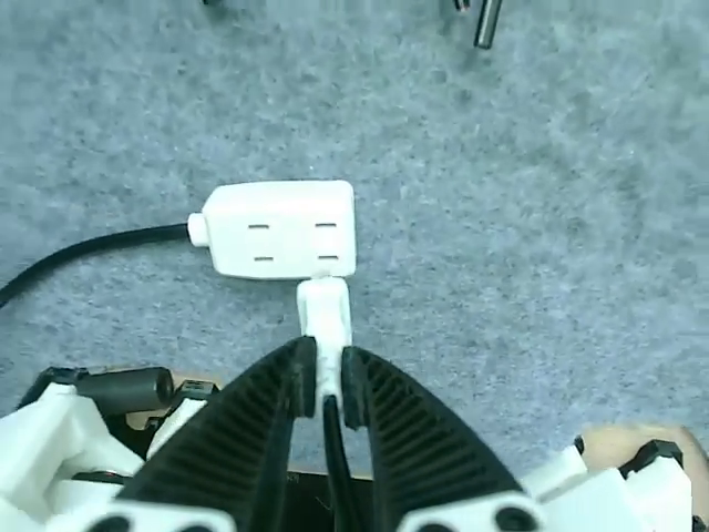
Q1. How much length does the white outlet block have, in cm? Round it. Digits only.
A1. 6

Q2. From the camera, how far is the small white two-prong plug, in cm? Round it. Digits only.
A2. 14

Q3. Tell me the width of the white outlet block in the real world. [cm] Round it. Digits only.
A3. 3

